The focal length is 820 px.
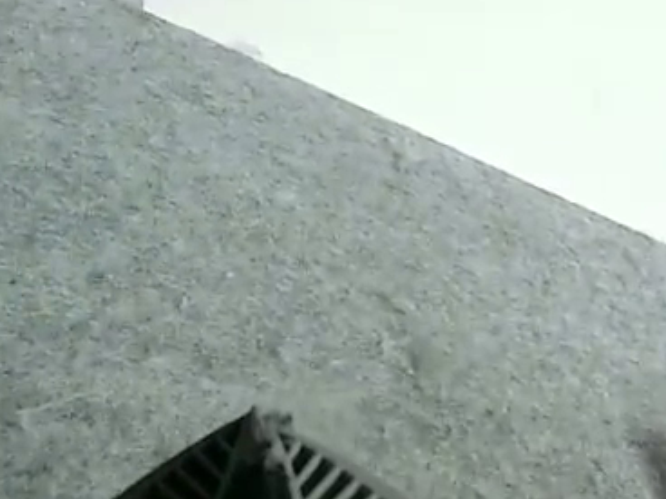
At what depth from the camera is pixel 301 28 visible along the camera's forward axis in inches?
17.17

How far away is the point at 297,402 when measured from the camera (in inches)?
10.78

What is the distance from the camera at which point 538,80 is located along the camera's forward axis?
45.8 cm

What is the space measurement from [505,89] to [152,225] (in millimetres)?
237

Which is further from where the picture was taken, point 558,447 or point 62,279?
point 558,447

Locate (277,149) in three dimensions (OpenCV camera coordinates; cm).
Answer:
(-2.6, -4.7, 38.9)

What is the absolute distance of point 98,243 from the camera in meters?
0.29

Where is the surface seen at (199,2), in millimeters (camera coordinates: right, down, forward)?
(-68, -125, 426)

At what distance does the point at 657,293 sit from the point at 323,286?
0.24 meters

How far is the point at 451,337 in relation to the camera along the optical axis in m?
0.34

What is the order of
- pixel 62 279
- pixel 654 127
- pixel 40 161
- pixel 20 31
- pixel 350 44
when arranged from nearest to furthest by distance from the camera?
pixel 62 279
pixel 40 161
pixel 20 31
pixel 350 44
pixel 654 127

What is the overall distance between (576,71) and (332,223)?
7.13 inches

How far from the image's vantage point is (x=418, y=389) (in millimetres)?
309

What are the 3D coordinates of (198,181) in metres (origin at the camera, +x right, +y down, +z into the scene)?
(-0.056, -0.028, 0.340)

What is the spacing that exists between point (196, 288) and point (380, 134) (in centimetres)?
19.0

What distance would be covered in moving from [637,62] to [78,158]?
0.30 meters

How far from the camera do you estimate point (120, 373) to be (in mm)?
247

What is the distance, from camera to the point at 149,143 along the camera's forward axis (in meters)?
0.34

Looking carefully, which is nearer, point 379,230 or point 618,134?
point 379,230

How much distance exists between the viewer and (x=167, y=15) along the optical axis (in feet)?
1.41

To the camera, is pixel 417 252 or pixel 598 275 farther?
pixel 598 275

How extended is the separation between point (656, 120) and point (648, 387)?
0.17 m

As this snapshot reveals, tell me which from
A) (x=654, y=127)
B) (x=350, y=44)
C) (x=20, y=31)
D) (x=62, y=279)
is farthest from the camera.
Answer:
(x=654, y=127)
